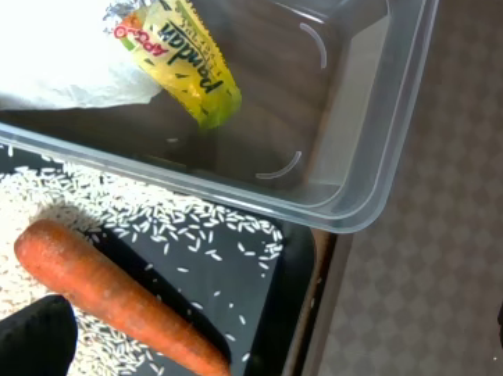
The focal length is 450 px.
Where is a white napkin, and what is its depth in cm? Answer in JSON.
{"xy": [0, 24], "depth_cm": 23.2}
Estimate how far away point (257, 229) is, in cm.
27.0
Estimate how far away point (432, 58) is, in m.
0.301
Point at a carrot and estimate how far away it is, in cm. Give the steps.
Position in the image: (66, 262)
Endpoints: (111, 326), (140, 285)
Size in pixels = √((140 - 111)² + (326 - 285)²) = 50 px
True size ≈ 2.4 cm
Distance from the camera = focal length · true size / size in pixels = 450 · 2.4 / 50 = 21.6 cm
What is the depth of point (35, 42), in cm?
23.3
